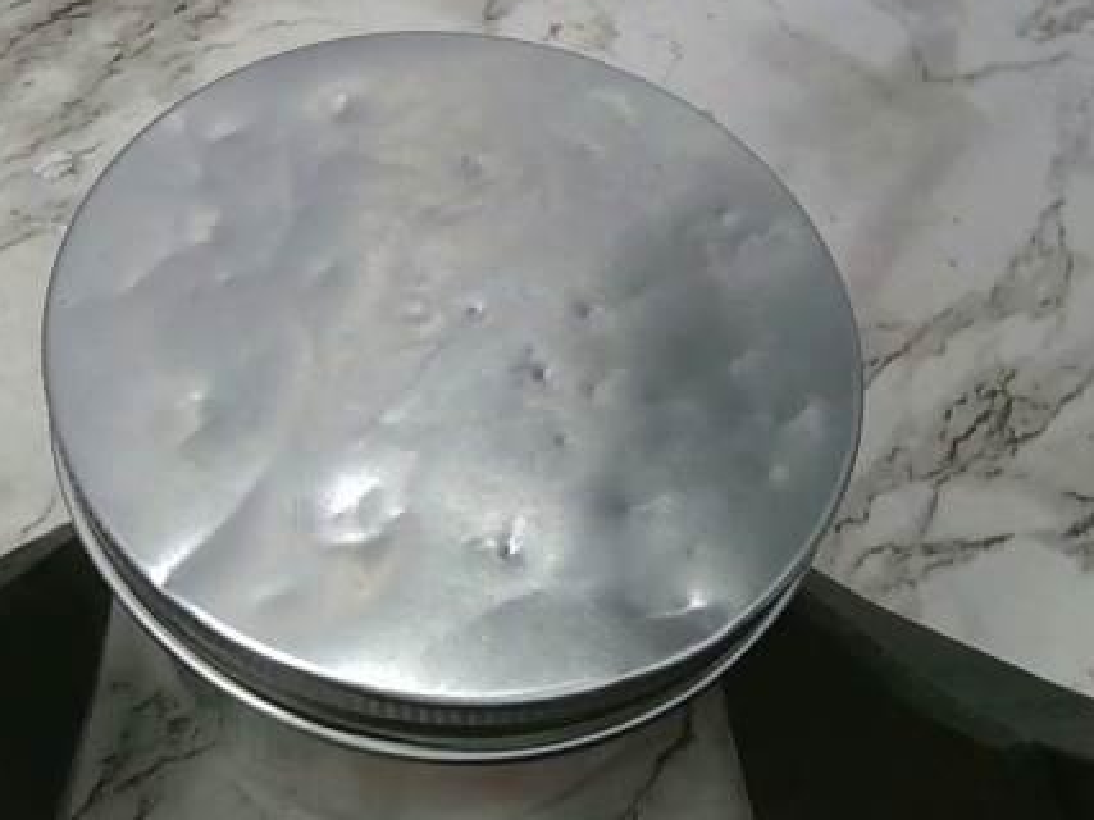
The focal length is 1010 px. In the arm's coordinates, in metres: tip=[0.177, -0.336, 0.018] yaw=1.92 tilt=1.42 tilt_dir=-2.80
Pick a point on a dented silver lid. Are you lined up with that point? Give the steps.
Dented silver lid: at (454, 360)
Where the gripper would land if lowered vertically: (403, 549)
Error right in the picture: about 0.003 m
Error up in the picture: about -0.006 m, ignoring height (the point only appears above the landing spot because of the viewpoint)
Picture right, in the arm's axes = (cos(yaw), sin(yaw)) = (cos(1.92), sin(1.92)) = (-0.342, 0.940)
Picture up, in the arm's axes = (-sin(yaw), cos(yaw)) = (-0.940, -0.342)
Move = error right * picture right + error up * picture up = 0.003 * (-0.342, 0.940) + (-0.006) * (-0.940, -0.342) = (0.005, 0.005) m
Target = tip + move = (0.177, -0.336) + (0.005, 0.005) = (0.182, -0.331) m
Distance to move = sqrt(0.005^2 + 0.005^2) = 0.007 m
Lined up (within 0.02 m)? 0.007 < 0.02, so yes
